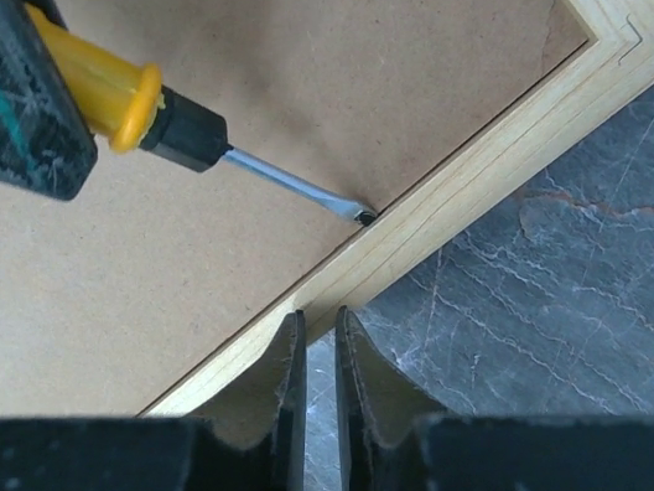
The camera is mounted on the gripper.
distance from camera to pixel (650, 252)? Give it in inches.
Approx. 5.6 inches.

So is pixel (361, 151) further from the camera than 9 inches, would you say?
Nope.

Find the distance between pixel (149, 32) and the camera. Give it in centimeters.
Approx. 14.1 centimeters.

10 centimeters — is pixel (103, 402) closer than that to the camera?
Nope.

